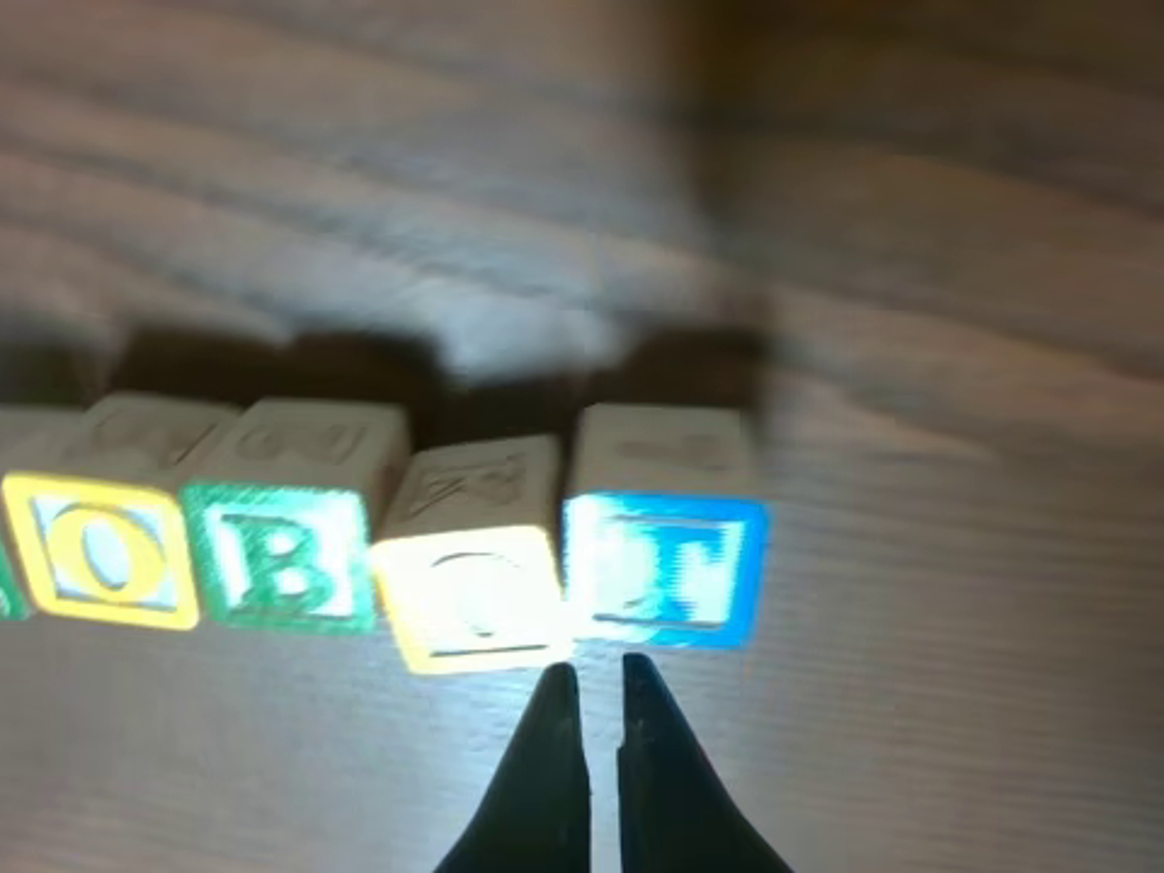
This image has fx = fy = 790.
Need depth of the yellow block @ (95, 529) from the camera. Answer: 13.0 cm
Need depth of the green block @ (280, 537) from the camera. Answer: 12.8 cm
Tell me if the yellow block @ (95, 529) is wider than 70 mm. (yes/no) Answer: No
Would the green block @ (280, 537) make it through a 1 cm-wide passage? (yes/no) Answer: No
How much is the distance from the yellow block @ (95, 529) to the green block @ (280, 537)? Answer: 3.2 cm
